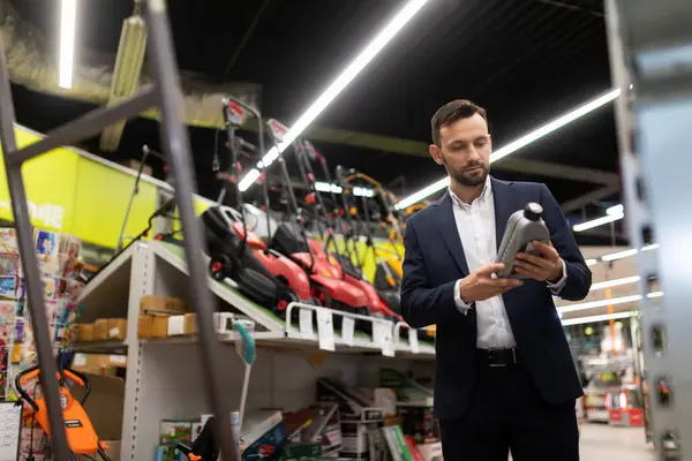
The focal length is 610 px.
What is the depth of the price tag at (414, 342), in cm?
374.4
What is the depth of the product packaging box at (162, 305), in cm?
299.0
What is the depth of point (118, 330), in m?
3.059
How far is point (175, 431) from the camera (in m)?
2.863
